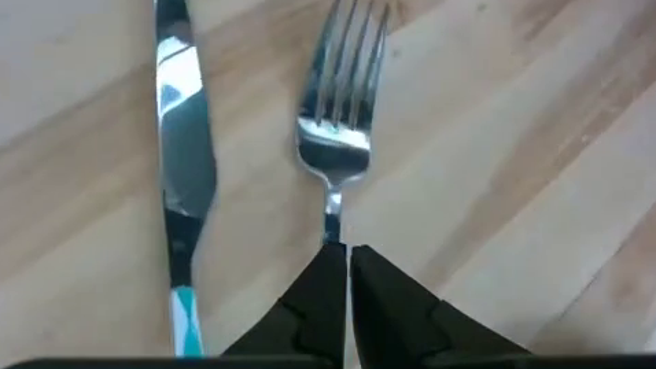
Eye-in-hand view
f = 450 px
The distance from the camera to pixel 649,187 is 218 millimeters.
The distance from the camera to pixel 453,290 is 173 millimeters.
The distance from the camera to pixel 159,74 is 143 millimeters.
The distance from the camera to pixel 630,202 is 212 millimeters.
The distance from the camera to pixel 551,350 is 185 millimeters.
